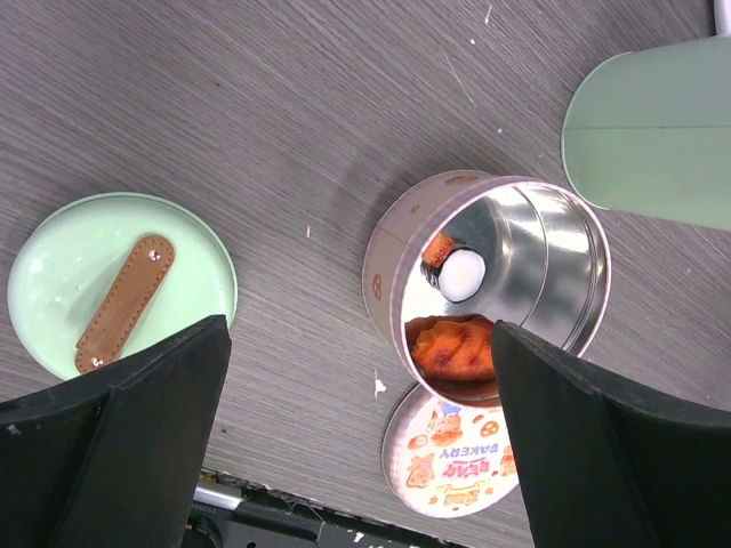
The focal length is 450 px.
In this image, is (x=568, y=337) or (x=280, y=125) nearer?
(x=280, y=125)

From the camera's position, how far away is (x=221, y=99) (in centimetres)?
23.3

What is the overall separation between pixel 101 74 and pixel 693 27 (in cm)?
37.7

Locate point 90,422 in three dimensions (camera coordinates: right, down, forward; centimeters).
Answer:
(-4.6, 2.4, 7.3)

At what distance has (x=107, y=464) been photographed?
0.078m

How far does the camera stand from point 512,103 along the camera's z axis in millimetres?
283

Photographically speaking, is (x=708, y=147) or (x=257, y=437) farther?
(x=257, y=437)

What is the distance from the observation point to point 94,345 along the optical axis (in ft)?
0.693

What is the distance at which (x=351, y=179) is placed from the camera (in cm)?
26.6

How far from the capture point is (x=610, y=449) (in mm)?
78

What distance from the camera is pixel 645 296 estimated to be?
367 mm

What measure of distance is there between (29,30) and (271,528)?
0.325m

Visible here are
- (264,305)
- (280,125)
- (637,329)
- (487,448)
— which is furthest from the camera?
(637,329)

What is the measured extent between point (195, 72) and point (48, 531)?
0.217 metres

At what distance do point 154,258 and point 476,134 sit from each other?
20.2 centimetres

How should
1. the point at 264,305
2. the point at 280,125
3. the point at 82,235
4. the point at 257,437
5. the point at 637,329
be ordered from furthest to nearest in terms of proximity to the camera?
the point at 637,329 → the point at 257,437 → the point at 264,305 → the point at 280,125 → the point at 82,235

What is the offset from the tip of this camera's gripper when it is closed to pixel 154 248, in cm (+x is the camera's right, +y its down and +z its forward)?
(-10.2, -3.0, 7.0)

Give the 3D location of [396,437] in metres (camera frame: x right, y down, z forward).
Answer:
(0.022, 0.114, 0.315)

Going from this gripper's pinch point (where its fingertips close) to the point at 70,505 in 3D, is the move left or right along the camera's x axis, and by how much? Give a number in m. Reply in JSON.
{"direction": "left", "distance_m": 0.044}

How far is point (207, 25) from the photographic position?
0.729ft

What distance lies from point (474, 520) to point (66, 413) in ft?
1.282

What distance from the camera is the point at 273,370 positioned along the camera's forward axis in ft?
0.936

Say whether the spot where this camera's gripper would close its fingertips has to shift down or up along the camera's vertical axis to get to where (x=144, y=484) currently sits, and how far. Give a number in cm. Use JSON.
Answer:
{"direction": "down", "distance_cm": 2.6}

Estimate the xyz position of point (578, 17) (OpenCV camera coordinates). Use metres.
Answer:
(0.135, -0.164, 0.281)

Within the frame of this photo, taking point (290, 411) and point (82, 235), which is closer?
point (82, 235)

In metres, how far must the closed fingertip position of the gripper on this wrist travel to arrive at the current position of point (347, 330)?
0.145

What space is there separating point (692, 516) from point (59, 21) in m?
0.280
